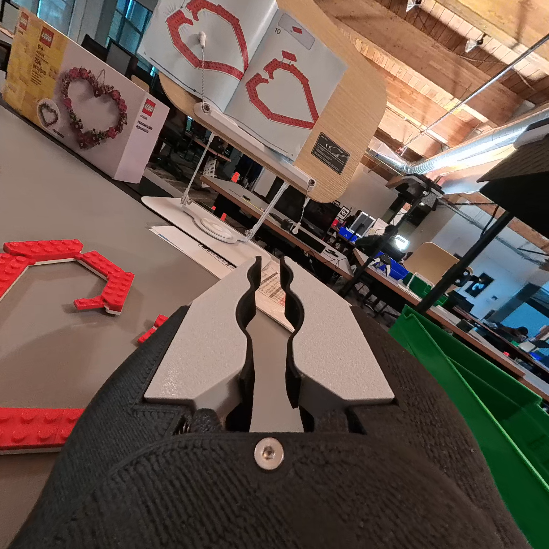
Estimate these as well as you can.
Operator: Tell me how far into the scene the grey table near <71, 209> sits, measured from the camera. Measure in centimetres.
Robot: 27.1 cm
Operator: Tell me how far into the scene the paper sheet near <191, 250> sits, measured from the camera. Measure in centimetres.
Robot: 35.0 cm
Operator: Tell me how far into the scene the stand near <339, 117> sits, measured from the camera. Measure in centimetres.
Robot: 43.3 cm
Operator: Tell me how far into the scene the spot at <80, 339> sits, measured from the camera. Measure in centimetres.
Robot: 15.7 cm
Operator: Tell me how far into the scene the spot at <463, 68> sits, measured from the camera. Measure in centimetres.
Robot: 346.6 cm
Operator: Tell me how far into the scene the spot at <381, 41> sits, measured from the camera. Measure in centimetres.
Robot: 357.3 cm
